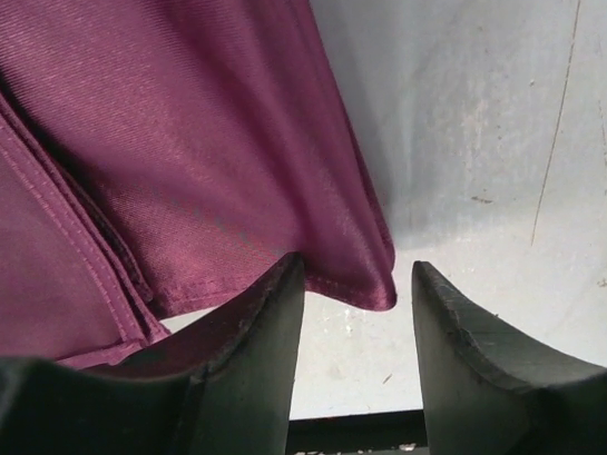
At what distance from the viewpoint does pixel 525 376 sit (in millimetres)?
61

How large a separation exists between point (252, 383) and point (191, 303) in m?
0.10

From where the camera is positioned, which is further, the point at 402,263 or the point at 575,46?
the point at 402,263

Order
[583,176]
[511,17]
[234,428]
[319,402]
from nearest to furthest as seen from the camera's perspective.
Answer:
[234,428], [511,17], [583,176], [319,402]

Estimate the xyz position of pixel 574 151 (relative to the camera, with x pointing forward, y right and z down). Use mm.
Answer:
(131, 79, -22)

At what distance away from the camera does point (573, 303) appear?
6.65 inches

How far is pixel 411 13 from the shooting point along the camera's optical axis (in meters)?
0.11

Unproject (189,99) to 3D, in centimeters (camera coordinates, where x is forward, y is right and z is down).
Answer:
(12.5, -2.8, -3.3)

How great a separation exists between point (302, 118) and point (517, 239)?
8.4cm

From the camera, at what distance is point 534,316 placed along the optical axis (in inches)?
6.87

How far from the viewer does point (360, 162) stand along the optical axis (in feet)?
0.45

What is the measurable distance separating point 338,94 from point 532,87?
0.171ft

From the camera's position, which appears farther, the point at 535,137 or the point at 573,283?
the point at 573,283

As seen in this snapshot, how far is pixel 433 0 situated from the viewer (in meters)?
0.11

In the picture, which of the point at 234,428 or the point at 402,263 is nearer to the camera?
the point at 234,428

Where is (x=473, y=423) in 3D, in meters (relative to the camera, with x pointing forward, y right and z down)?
(0.063, 0.023, 0.027)

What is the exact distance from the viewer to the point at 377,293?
0.484 ft

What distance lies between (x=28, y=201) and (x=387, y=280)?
0.11 m

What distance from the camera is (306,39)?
0.379 ft

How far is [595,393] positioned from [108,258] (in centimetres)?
14.5

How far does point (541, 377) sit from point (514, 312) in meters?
0.12

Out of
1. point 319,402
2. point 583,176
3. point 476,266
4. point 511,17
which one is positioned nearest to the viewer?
point 511,17

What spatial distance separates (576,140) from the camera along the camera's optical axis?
0.13m
